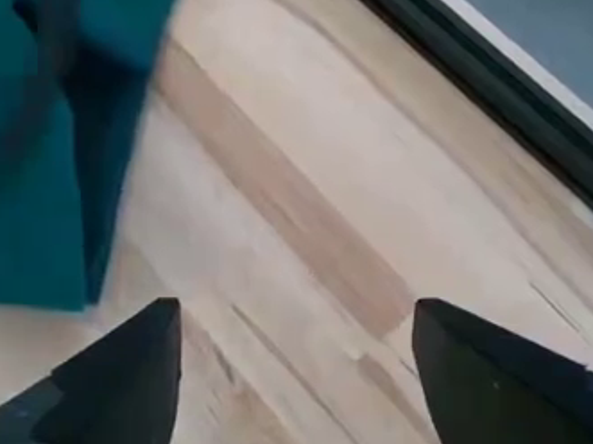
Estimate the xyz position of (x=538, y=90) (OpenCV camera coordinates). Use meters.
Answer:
(0.119, -0.065, 0.299)

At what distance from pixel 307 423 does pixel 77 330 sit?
11.5 centimetres

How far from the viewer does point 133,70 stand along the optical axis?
30.9cm

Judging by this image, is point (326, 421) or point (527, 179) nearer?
point (326, 421)

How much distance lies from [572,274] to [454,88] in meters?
0.11

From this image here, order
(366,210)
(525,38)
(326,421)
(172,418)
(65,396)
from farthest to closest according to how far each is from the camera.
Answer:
(525,38), (366,210), (326,421), (172,418), (65,396)

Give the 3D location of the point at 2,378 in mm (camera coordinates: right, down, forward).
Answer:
(-137, 73, 258)

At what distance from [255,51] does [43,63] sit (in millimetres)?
114

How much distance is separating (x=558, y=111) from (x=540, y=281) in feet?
0.28

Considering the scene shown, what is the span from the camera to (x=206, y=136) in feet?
0.99

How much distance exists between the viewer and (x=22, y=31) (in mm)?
306

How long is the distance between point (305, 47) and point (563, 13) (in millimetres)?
1246

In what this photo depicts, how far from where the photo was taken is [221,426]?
0.847ft

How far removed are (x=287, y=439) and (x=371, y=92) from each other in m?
0.18

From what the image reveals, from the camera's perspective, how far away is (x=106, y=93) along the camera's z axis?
0.996 ft

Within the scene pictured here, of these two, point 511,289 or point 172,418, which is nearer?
point 172,418

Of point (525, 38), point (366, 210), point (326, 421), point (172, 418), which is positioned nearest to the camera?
point (172, 418)

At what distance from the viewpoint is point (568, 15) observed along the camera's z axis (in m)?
1.35

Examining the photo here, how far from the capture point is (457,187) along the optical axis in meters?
0.30

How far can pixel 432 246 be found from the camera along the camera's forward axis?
29.0 cm

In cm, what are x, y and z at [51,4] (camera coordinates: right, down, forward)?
(-13.4, -11.9, 30.6)

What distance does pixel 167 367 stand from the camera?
0.295 feet
